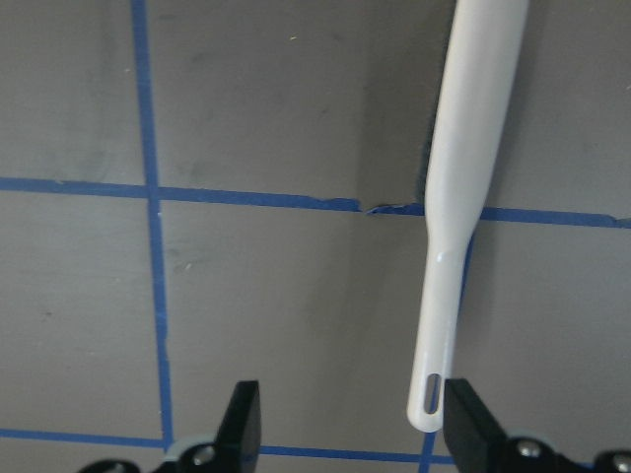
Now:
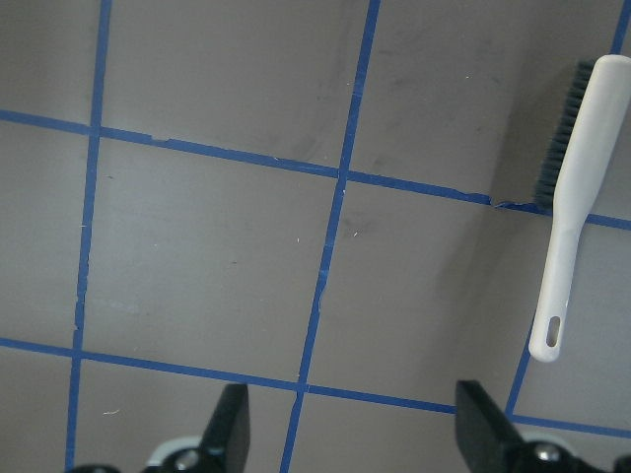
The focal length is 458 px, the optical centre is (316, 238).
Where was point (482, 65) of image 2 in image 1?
[313, 17]
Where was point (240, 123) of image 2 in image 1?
[2, 143]
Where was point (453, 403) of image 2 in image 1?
[354, 447]
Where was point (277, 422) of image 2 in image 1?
out of view
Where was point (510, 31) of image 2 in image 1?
out of view
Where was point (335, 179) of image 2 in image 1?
[145, 200]
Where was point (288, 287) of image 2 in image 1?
[121, 335]
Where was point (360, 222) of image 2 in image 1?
[190, 250]
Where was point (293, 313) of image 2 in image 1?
[136, 364]
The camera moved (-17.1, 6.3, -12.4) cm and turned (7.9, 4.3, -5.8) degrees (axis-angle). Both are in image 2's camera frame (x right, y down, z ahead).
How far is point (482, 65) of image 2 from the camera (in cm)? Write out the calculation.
Same point in image 1: (313, 17)
Lens distortion: small
With the camera's turn undone = (313, 17) rotated by (-7.9, -4.3, 5.8) degrees = (298, 89)
Shift in x = 298 - 482 = -184 px
Pixels from centre = 298 - 316 = -18 px
Depth = (focal length × move right - pixels from centre × move ahead) / shift = (458 × (-17.1) - (-18) × (-12.4)) / (-184) = (-7831.8 - 223.2) / (-184) = -8055 / (-184) = 43.8 cm
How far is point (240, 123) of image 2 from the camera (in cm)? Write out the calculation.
Same point in image 1: (2, 143)
Lens distortion: small
With the camera's turn undone = (2, 143) rotated by (-7.9, -4.3, 5.8) degrees = (-34, 170)
Shift in x = -34 - 240 = -274 px
Pixels from centre = -34 - 316 = -350 px
Depth = (focal length × move right - pixels from centre × move ahead) / shift = (458 × (-17.1) - (-350) × (-12.4)) / (-274) = (-7831.8 - 4340) / (-274) = -12171.8 / (-274) = 44.4 cm
